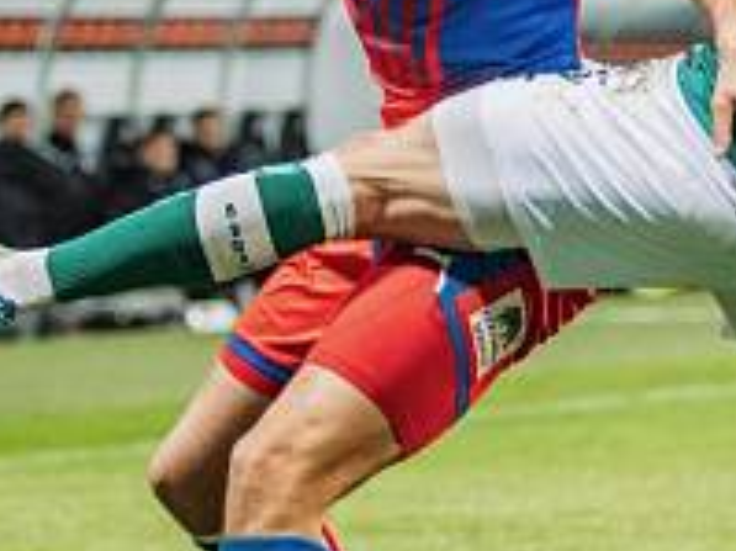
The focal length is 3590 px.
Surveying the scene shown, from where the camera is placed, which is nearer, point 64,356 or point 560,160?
point 560,160

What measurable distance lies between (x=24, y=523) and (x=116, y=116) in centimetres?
1366

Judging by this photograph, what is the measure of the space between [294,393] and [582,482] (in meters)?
8.52

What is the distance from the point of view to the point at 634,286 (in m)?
6.32

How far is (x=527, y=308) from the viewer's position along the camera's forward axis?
21.4ft

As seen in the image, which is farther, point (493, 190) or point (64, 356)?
point (64, 356)

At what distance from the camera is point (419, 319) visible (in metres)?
6.37

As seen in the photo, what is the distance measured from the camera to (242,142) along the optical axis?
2744cm

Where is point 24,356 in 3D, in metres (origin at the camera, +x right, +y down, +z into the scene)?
(-2.32, 0.55, 24.43)

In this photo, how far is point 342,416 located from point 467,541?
645 centimetres

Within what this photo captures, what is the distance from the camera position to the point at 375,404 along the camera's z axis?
20.6 ft

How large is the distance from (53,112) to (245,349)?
18876 millimetres

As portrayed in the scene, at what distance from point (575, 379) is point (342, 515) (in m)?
7.17

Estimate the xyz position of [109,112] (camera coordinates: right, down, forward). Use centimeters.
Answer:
(-198, -125, 2757)

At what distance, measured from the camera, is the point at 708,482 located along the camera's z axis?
47.8ft

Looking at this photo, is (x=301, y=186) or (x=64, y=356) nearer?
(x=301, y=186)

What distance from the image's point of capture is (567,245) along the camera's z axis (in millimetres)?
6202

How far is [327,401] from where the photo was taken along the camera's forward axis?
6265 mm

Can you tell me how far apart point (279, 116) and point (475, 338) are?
2183cm

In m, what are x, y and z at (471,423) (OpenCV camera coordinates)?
(0.52, 0.74, 17.96)

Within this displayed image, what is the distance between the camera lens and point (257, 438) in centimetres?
630
